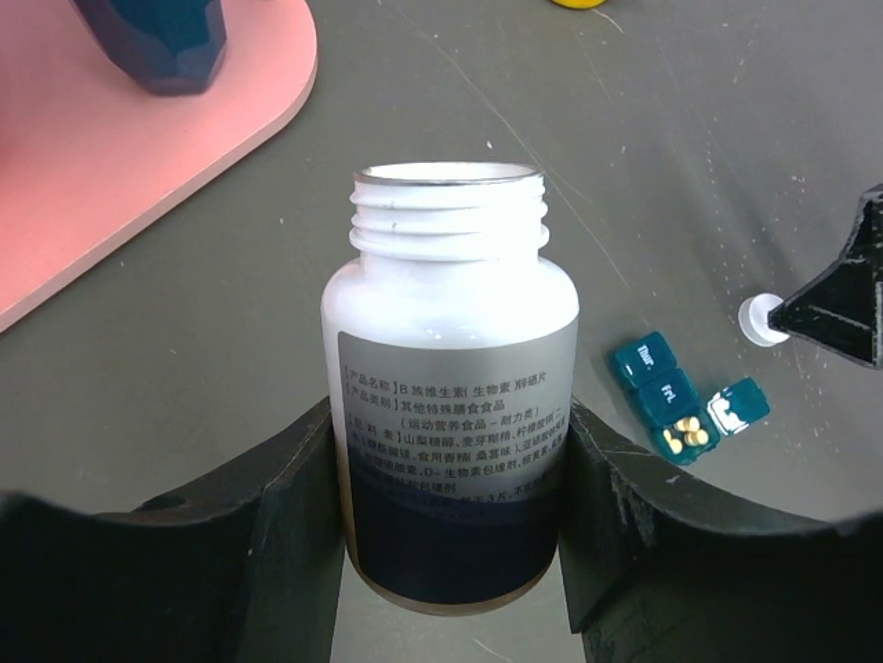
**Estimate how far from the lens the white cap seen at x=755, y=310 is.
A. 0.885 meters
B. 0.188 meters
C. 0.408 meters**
C.

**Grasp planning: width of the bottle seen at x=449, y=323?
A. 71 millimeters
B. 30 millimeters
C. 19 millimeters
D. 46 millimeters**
D.

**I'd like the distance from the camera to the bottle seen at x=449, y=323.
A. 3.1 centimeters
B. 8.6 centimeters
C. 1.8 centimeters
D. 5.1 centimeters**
B.

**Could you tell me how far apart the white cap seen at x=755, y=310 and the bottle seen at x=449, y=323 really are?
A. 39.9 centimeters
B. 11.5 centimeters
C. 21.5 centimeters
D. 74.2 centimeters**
A.

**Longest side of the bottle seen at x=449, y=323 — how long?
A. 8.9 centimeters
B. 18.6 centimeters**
A.

